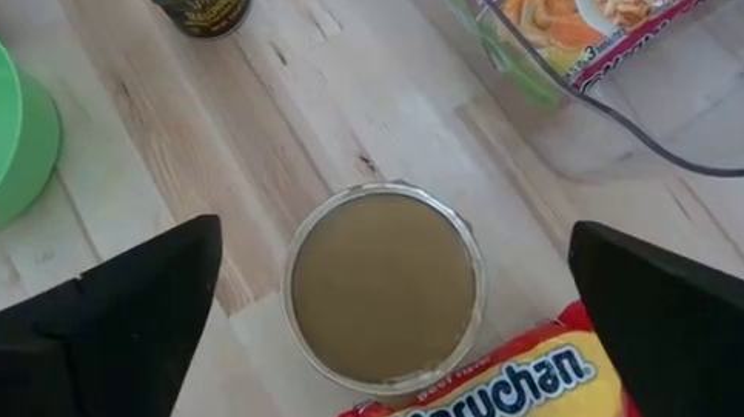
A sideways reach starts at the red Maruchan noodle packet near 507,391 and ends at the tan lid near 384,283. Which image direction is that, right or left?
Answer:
left
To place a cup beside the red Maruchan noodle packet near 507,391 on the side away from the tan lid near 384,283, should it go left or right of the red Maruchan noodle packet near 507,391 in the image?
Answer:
right
